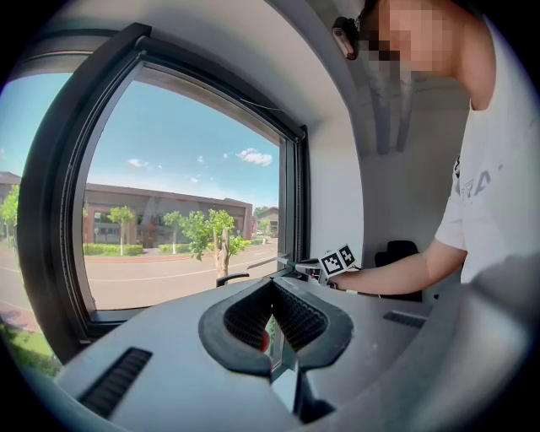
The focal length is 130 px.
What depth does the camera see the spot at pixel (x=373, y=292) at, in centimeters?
27.1 centimeters

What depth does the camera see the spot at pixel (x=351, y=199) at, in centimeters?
52.0 centimeters

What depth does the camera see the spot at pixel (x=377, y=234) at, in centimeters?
116.5 centimeters

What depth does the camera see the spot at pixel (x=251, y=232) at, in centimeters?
53.9 centimeters

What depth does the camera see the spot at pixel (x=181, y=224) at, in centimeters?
33.6 centimeters

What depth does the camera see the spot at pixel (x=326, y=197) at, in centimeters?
60.3 centimeters

